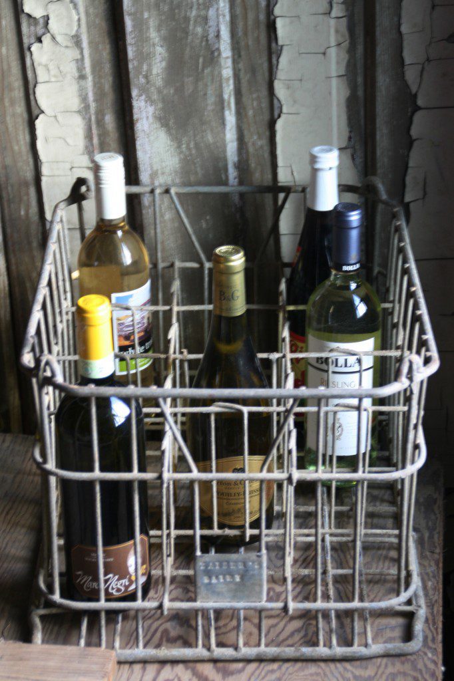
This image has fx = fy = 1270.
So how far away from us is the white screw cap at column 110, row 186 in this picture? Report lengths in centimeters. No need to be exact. 119 cm
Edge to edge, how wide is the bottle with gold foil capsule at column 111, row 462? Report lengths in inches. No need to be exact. 3 in
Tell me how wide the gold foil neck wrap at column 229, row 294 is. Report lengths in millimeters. 28 mm
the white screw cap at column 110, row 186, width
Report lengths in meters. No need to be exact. 0.03 m
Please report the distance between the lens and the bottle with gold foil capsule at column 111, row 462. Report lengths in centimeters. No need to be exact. 111 cm
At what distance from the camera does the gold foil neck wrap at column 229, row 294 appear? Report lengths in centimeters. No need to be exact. 109 cm
